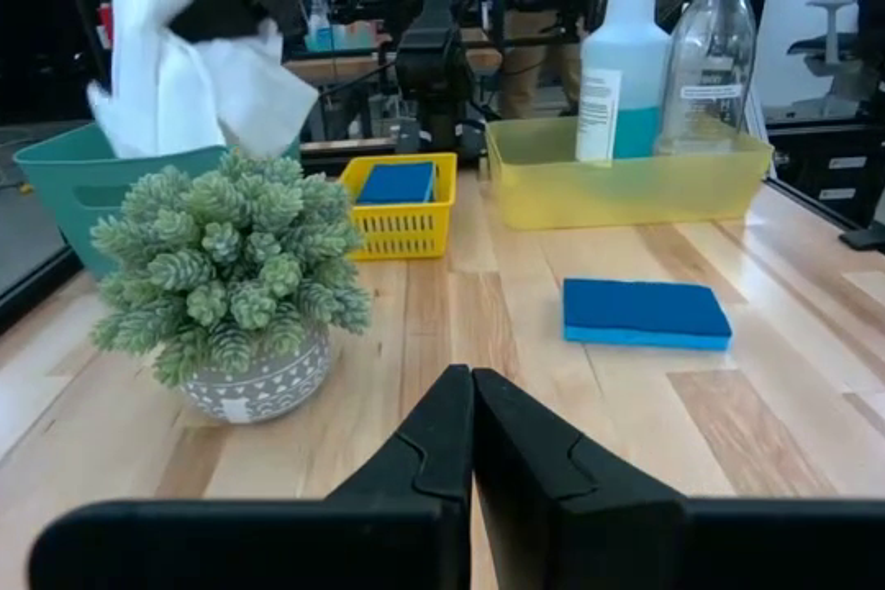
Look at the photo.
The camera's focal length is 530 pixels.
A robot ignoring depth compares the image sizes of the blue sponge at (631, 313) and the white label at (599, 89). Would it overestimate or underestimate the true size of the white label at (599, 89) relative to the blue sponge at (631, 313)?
underestimate
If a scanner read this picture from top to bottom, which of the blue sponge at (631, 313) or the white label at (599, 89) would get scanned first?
the white label
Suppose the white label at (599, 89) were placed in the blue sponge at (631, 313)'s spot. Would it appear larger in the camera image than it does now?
yes
